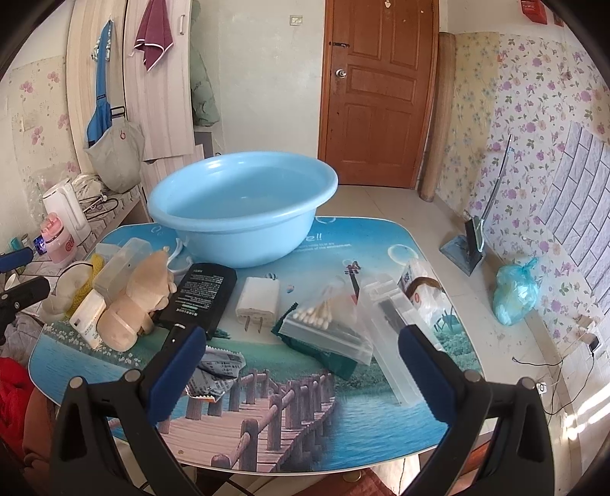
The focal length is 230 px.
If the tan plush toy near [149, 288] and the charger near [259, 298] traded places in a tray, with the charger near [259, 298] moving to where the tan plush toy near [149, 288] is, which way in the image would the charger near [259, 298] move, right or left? left
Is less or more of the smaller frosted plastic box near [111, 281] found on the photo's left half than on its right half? more
